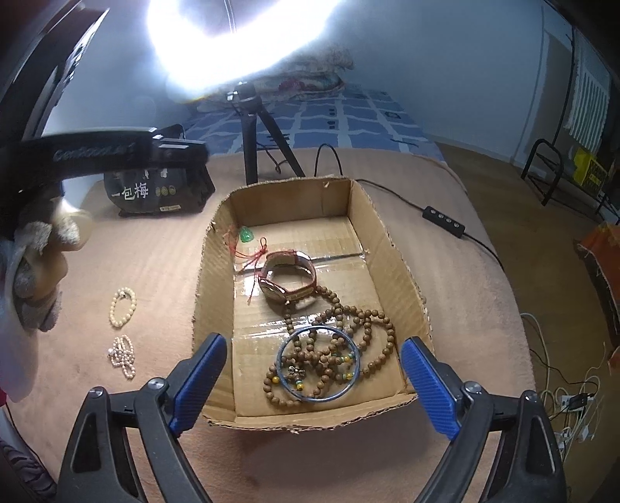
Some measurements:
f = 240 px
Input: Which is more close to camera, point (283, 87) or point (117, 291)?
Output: point (117, 291)
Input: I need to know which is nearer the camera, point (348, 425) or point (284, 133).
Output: point (348, 425)
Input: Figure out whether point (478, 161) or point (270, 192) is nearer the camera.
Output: point (270, 192)
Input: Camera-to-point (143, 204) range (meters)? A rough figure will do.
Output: 0.35
